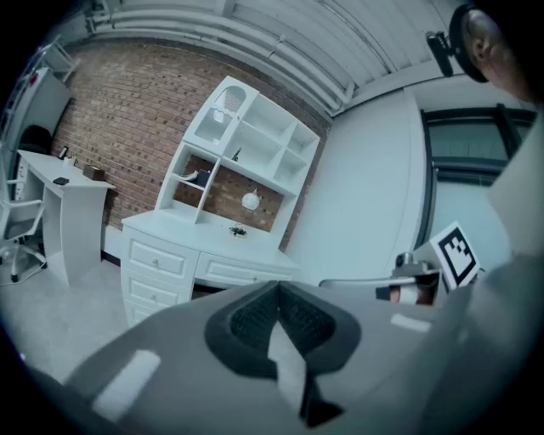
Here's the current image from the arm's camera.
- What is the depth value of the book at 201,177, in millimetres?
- I'd say 810 millimetres.
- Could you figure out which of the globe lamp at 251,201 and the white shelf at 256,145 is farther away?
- The farther one is the white shelf.
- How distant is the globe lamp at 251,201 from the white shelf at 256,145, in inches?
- About 22.8 inches apart.
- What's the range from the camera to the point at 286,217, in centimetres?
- Maybe 115.2 centimetres.
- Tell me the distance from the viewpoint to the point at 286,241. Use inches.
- Around 58.8 inches.
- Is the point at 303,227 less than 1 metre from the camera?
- No
